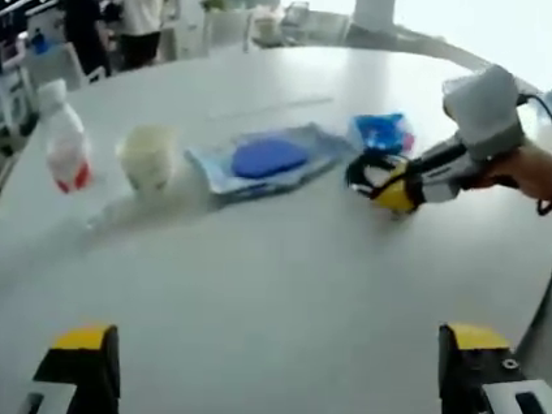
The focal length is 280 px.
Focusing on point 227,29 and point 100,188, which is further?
point 227,29

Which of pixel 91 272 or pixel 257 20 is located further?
pixel 257 20

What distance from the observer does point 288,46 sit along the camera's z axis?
2.426 m

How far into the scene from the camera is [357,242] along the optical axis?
0.923 ft

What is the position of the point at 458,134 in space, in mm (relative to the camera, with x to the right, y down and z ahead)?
(202, -81, 251)

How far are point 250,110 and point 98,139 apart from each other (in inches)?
12.08

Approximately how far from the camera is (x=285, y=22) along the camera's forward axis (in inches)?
102.16

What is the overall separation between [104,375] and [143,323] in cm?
15.8

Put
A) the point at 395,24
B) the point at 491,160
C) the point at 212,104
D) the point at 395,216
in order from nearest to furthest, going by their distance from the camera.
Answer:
the point at 491,160, the point at 395,216, the point at 212,104, the point at 395,24

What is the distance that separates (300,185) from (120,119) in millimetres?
429

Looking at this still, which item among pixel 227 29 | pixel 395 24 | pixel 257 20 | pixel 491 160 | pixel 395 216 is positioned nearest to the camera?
pixel 491 160

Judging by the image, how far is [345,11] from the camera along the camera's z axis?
104.74 inches

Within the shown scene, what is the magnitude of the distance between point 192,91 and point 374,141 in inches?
17.61

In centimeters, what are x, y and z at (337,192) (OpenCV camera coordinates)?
(7.8, -1.9, 34.4)

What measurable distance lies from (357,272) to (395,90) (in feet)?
2.172

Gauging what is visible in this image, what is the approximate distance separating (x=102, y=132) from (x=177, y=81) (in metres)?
0.308

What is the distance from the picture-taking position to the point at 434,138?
488mm

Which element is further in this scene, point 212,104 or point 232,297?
point 212,104

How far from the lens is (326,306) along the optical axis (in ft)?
0.744

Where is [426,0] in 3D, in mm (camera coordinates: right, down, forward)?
(1386, -1919, 1736)

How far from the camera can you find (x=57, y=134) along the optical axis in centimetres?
19.9

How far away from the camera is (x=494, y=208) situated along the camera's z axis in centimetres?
33.4

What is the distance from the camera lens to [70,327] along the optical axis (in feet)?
0.615
